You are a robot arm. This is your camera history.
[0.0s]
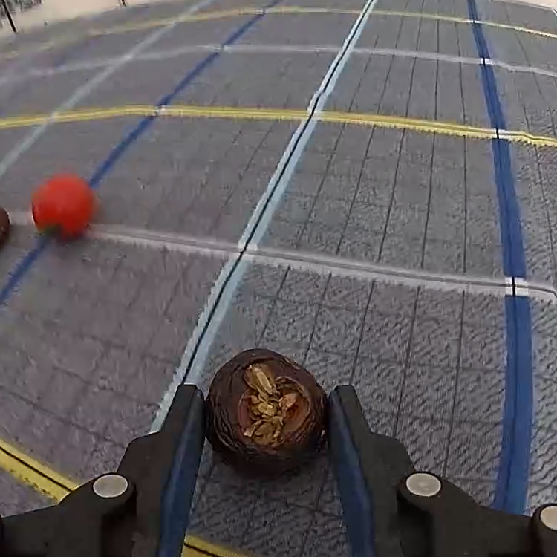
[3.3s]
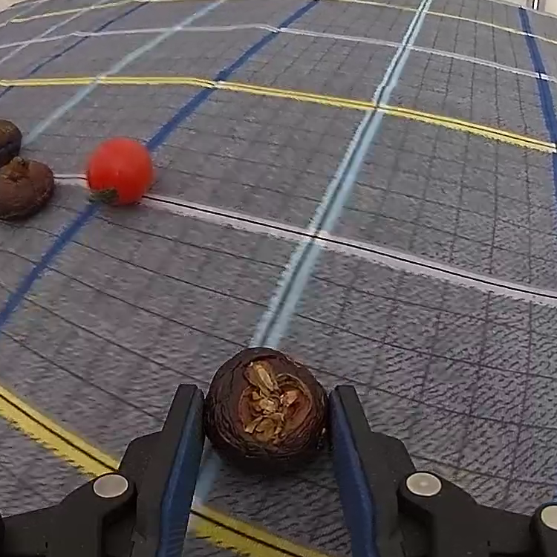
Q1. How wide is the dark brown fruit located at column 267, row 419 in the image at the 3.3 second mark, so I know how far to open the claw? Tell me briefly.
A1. About 28 mm.

